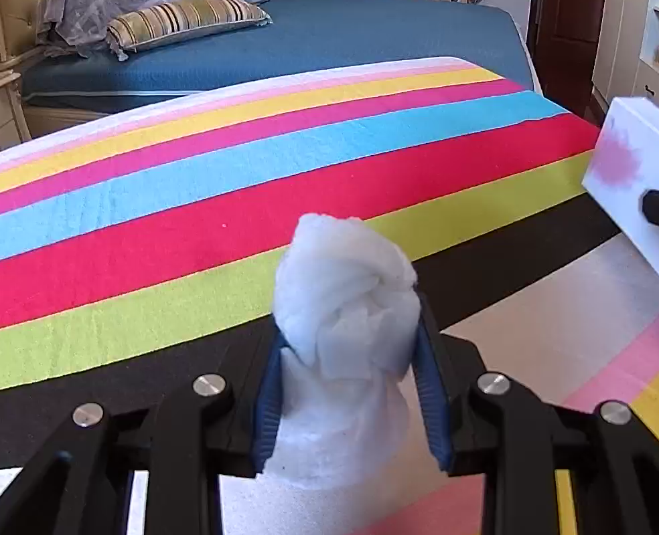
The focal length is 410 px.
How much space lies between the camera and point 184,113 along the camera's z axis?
370mm

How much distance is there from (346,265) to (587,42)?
13.405ft

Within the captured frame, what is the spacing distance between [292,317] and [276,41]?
1195 millimetres

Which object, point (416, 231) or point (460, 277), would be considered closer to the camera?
point (460, 277)

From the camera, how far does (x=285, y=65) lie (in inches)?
36.37

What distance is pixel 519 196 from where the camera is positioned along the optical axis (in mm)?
256

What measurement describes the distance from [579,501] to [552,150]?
31.5 cm

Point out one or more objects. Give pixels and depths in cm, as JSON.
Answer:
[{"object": "crumpled tissue", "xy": [344, 302], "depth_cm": 10.3}, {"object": "striped desk", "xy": [86, 249], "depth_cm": 23.0}]

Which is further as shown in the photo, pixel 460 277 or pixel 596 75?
pixel 596 75

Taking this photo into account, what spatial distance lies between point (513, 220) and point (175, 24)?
1302 millimetres

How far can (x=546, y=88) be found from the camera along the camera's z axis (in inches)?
100.93

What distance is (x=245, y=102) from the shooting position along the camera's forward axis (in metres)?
0.38

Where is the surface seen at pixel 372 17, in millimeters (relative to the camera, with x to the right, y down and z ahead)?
(158, -950, 1362)

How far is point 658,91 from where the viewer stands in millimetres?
1255

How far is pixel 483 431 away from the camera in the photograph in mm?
70

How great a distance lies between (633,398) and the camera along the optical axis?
143 millimetres

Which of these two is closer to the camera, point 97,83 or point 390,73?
point 390,73

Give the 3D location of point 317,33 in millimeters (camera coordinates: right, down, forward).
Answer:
(-45, -734, 1153)
